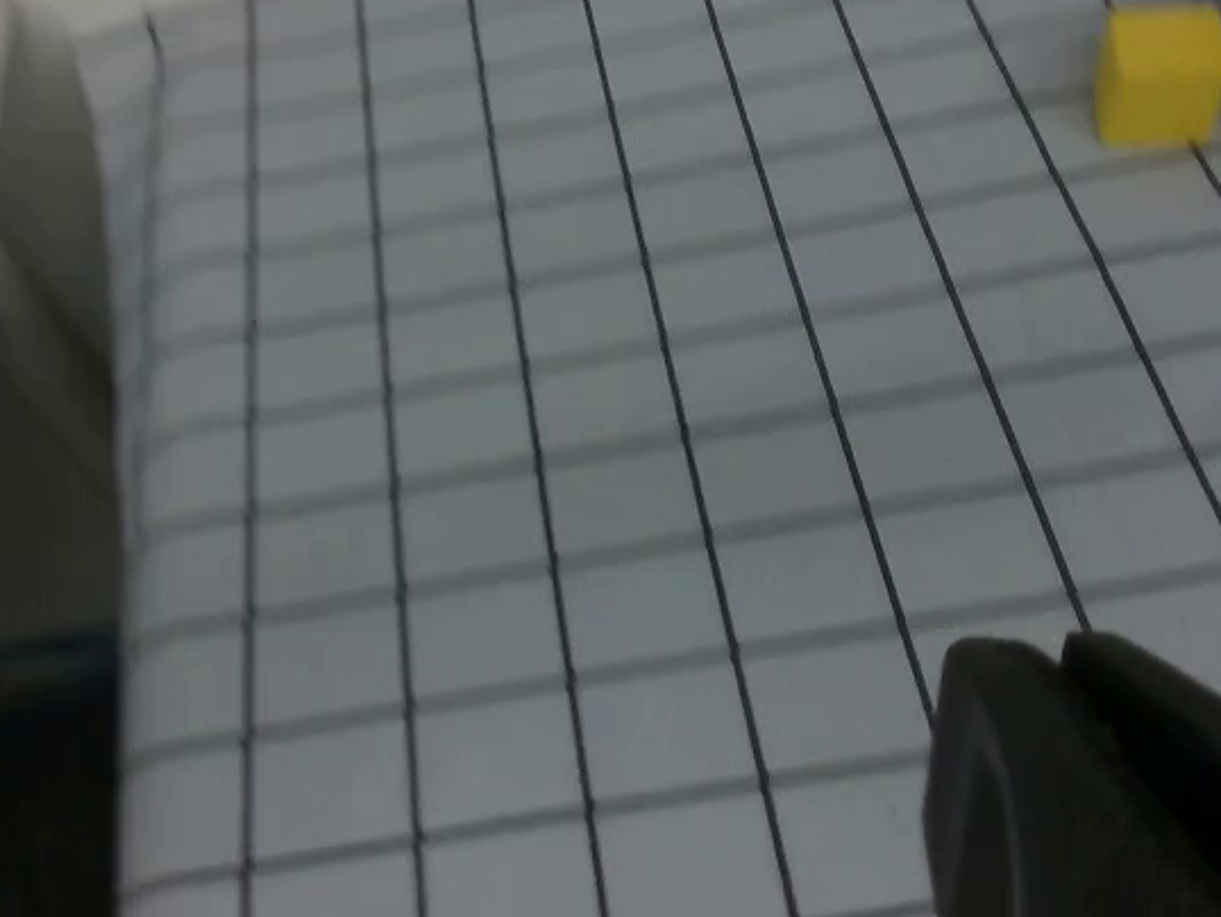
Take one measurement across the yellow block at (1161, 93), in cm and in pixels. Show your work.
Physical size ≈ 5.1 cm
Edges: (1161, 5), (1161, 146)
Apparent size = 146 - 5 = 141 px
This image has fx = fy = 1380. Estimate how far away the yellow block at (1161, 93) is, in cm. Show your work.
Distance from the camera = focal length * physical size / apparent size = 1380 * 5.1 / 141 = 49.9 cm
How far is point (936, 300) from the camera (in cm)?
48.5
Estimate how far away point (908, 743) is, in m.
0.391
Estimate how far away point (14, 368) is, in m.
0.752
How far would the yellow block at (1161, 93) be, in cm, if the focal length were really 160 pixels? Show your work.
Distance from the camera = focal length * physical size / apparent size = 160 * 5.1 / 141 = 5.8 cm
